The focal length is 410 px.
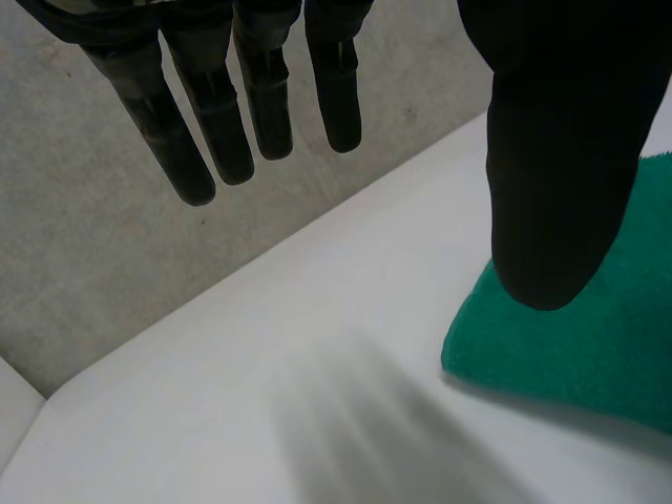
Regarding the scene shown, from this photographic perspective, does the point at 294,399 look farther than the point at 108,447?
No

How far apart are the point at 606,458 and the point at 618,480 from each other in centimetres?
1.1

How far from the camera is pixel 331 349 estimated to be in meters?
0.38

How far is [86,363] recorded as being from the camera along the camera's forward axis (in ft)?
2.18

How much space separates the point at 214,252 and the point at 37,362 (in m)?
0.32

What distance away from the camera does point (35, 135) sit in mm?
579

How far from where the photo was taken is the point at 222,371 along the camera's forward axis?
45.3cm

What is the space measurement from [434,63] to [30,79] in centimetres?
64.1

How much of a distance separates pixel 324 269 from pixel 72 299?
412 mm

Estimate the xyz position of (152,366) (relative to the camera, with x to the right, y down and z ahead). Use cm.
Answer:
(-25.0, 15.1, 55.6)

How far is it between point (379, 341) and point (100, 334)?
0.53 metres

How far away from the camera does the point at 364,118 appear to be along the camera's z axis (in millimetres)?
733

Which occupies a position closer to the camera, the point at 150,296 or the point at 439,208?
the point at 439,208

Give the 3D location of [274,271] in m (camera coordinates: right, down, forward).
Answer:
(-0.095, 0.024, 0.629)

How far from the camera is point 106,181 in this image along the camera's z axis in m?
0.62

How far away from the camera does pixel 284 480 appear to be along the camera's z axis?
0.27m

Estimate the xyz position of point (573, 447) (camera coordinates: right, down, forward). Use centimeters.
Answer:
(11.7, 9.5, 20.2)

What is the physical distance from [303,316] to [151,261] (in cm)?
33.9

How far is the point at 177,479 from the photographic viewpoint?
331mm

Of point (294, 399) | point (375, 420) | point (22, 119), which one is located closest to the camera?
point (375, 420)

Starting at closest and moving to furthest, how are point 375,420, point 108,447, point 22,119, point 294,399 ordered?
point 375,420 < point 294,399 < point 108,447 < point 22,119

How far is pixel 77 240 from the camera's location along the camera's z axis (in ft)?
2.05
